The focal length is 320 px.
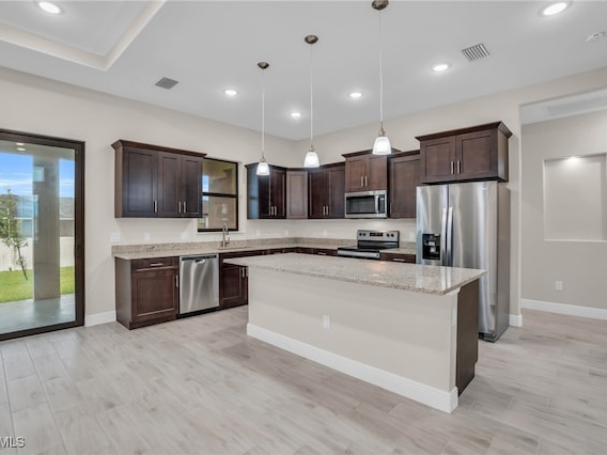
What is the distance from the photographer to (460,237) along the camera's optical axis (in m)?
3.94

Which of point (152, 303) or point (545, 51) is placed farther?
point (152, 303)

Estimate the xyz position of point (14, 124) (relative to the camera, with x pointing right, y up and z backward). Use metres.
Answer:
(-3.33, 1.19, -3.62)

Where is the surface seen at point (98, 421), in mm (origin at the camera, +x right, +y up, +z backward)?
(-1399, -1324, -2164)

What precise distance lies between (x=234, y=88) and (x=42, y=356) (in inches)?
145

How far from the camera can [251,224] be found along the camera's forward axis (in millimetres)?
6142

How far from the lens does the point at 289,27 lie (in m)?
2.85

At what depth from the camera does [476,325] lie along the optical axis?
9.40ft

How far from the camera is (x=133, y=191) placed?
4268 mm

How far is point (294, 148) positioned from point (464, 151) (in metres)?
3.73

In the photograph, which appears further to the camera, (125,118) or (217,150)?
(217,150)

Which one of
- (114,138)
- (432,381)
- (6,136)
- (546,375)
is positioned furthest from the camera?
(114,138)

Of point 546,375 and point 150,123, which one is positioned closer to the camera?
point 546,375

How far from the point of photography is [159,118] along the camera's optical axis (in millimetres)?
4831

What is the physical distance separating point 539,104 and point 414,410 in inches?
162

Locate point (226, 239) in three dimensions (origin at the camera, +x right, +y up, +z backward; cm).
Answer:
(-138, -22, -569)

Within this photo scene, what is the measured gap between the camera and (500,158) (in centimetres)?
397

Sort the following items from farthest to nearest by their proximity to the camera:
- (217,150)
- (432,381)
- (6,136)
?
(217,150) > (6,136) > (432,381)

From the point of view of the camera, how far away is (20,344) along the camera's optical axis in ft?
11.5

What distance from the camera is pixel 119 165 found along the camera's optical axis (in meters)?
4.27

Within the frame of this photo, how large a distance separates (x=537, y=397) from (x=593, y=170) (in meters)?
3.94

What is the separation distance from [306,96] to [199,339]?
3428 millimetres

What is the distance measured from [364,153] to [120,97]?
374cm
